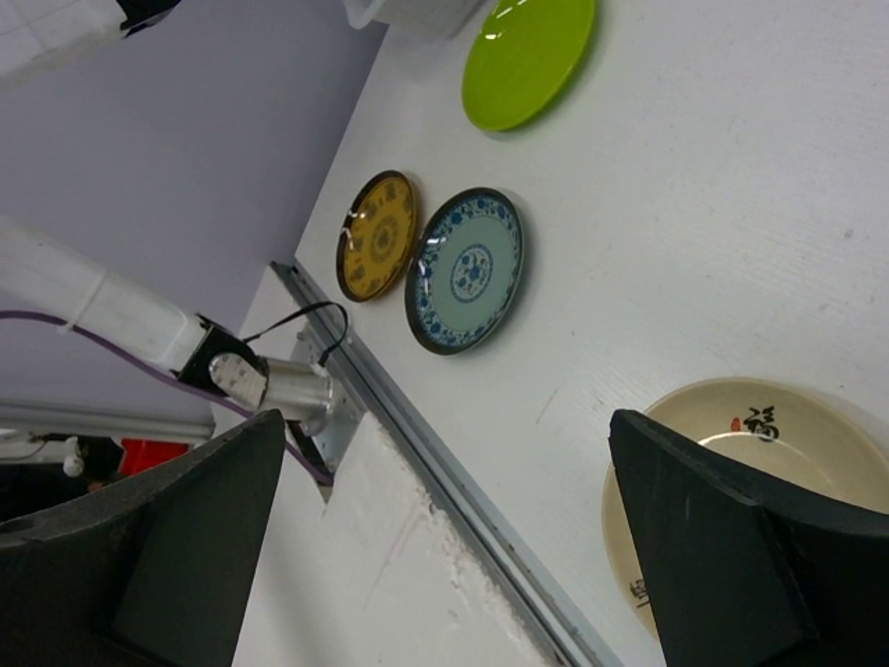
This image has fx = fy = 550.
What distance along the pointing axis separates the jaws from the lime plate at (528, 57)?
Roughly 42.0 centimetres.
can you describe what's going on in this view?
a dark two-fingered gripper is over a white tabletop with several dishes on it, including a green one, a yellow one, a blue-patterned one and a cream one with chinese characters. a metal rail runs along the table's edge, and white robot arm parts are on the left. the view is tilted, with a plain pale wall in the background.
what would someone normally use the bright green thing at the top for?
serving or eating food
